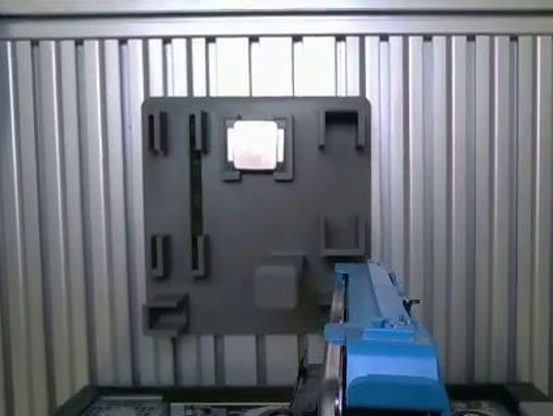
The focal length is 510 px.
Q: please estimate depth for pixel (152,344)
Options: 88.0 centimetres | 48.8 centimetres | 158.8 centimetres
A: 48.8 centimetres
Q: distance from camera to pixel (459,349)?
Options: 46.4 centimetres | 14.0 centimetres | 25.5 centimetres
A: 46.4 centimetres
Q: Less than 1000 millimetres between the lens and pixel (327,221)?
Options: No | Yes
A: Yes
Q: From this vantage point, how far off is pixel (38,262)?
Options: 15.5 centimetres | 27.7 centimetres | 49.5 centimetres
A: 49.5 centimetres
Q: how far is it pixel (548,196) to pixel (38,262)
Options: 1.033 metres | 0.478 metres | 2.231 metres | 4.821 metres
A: 0.478 metres
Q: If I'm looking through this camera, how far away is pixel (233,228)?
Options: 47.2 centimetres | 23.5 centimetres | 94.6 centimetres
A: 47.2 centimetres
